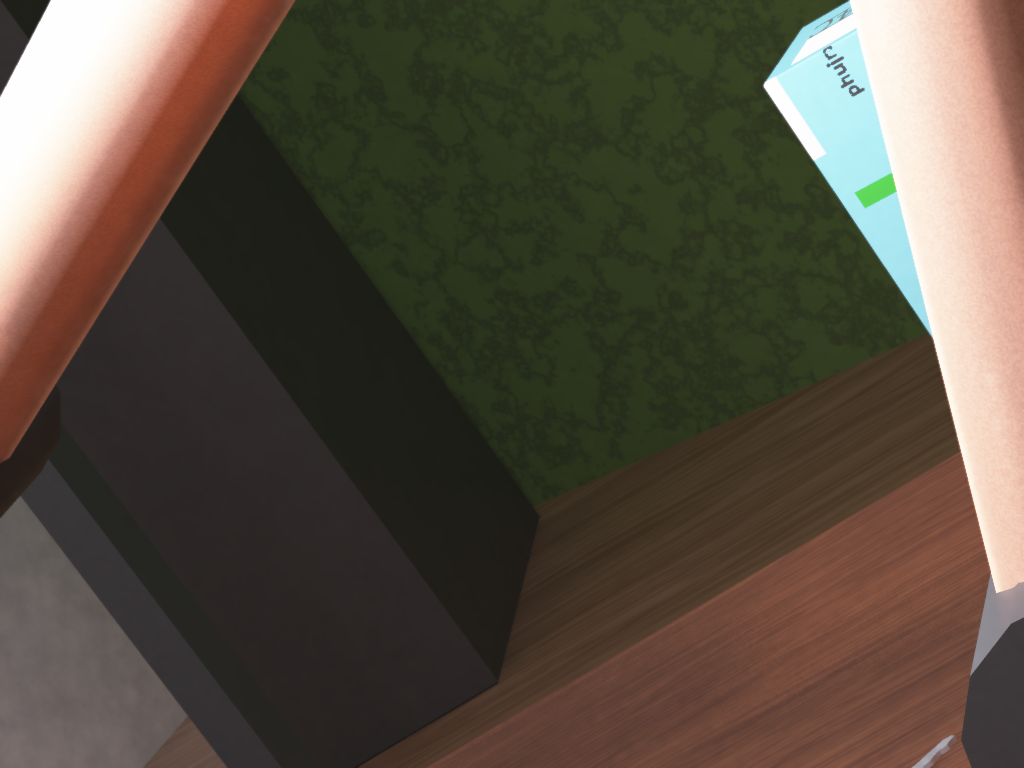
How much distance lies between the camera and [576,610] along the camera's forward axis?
12.784ft

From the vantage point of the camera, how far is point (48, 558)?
4.557 meters

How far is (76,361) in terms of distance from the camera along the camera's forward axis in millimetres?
3745

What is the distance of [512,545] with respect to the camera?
4192 mm

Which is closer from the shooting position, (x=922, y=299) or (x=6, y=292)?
(x=6, y=292)

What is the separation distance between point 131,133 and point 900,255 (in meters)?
0.422

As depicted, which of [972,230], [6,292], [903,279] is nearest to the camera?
[972,230]

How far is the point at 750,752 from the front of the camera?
1.171 metres

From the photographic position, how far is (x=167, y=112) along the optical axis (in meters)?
0.754

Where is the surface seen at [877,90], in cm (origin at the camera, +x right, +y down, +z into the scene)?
(7.3, -5.9, 59.9)

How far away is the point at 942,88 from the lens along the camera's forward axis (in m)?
0.580

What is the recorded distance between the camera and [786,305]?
13.380 ft

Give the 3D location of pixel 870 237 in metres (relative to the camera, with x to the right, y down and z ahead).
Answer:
(0.133, -0.054, 1.107)

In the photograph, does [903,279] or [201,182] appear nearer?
[903,279]

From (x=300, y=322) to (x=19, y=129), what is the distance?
123.88 inches

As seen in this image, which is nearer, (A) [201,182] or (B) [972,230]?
(B) [972,230]

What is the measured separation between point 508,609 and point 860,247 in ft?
2.223

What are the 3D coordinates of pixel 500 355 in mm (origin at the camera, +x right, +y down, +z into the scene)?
(-17, -42, 4344)

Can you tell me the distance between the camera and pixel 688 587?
3698mm

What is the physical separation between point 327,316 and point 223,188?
0.755 feet

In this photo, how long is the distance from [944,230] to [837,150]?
0.503 metres

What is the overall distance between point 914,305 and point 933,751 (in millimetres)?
169

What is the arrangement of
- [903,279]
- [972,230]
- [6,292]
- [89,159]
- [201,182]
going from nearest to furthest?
[972,230] → [89,159] → [6,292] → [903,279] → [201,182]
